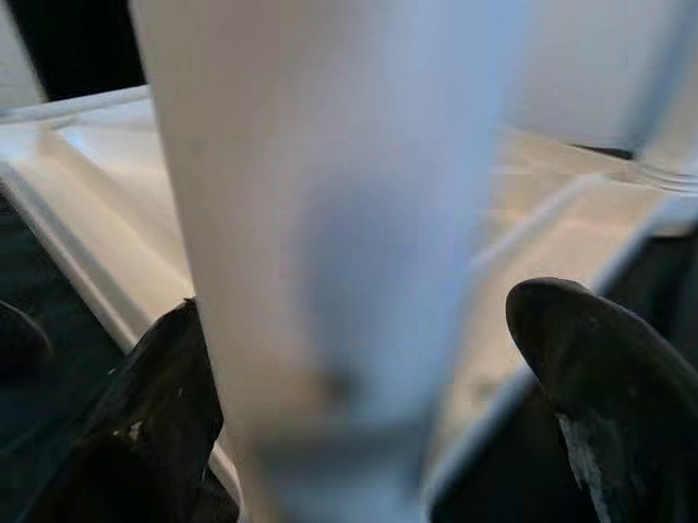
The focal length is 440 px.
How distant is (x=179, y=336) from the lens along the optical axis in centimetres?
7.3

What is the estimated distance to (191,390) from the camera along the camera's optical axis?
0.073 meters

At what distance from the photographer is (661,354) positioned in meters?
0.067

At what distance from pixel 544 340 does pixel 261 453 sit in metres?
0.056

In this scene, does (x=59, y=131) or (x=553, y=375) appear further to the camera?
(x=59, y=131)

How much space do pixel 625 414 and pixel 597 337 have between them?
1.4 cm

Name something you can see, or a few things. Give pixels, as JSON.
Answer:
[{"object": "leg", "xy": [328, 217]}]

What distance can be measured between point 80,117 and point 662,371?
43.1cm

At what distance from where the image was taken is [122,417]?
6.0 centimetres

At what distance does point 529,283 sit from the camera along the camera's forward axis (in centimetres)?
9.2

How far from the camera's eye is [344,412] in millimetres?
75

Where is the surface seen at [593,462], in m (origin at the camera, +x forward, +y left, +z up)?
(0.069, -0.038, -0.032)

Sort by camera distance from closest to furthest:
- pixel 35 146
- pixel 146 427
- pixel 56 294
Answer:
pixel 146 427
pixel 56 294
pixel 35 146

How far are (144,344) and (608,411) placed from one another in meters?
0.074

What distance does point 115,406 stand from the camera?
6.0 centimetres

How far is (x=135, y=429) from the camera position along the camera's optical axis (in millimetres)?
60

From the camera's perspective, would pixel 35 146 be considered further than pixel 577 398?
Yes

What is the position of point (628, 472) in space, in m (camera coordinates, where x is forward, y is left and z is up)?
(0.063, -0.040, -0.031)
